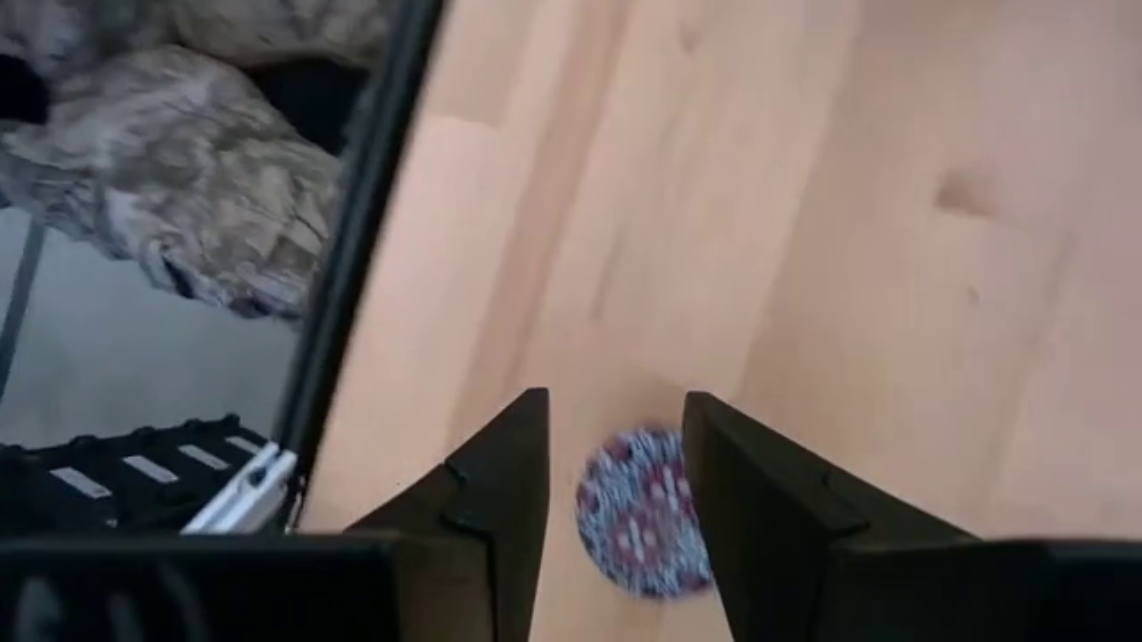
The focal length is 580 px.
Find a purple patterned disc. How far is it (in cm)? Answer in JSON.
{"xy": [643, 514], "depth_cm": 20.4}
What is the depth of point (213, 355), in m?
1.31
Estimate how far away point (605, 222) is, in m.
0.26
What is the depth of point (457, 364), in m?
0.27
